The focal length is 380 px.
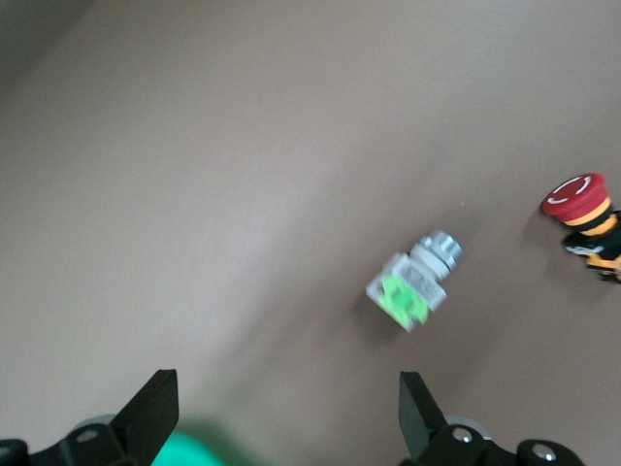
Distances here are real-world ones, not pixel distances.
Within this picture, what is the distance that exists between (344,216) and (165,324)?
0.15 m

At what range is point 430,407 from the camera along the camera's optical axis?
0.395 ft

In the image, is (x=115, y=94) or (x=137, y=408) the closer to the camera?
(x=137, y=408)

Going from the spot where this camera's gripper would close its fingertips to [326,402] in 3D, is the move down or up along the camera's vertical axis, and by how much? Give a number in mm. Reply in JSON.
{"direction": "down", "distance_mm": 54}

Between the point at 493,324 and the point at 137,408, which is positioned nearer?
the point at 137,408

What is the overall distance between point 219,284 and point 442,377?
0.562ft

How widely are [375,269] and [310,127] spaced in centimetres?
11.0

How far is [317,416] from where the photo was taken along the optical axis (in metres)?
0.26

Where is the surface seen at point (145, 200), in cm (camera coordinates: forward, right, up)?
(26.2, -11.8, 2.6)

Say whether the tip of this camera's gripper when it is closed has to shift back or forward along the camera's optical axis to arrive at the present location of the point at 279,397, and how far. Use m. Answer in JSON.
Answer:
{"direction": "forward", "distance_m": 0.098}

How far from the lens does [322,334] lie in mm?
265

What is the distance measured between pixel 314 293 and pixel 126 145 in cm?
16.8

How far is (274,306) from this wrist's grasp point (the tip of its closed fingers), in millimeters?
102

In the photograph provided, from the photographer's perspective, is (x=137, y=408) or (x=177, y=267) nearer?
(x=137, y=408)

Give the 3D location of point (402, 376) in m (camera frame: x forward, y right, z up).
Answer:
(0.144, 0.034, -0.053)

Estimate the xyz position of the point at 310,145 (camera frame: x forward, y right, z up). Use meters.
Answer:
(0.266, -0.002, 0.065)

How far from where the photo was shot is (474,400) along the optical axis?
267 mm

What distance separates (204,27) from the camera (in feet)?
0.87

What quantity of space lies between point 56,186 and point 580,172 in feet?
1.23

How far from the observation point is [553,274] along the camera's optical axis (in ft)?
0.89

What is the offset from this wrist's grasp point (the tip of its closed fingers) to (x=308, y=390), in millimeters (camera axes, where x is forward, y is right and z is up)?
(99, 7, -46)

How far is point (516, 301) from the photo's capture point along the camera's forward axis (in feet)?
0.88

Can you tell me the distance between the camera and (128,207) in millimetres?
262

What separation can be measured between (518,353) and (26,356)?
1.136ft

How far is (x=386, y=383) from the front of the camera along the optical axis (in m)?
0.27
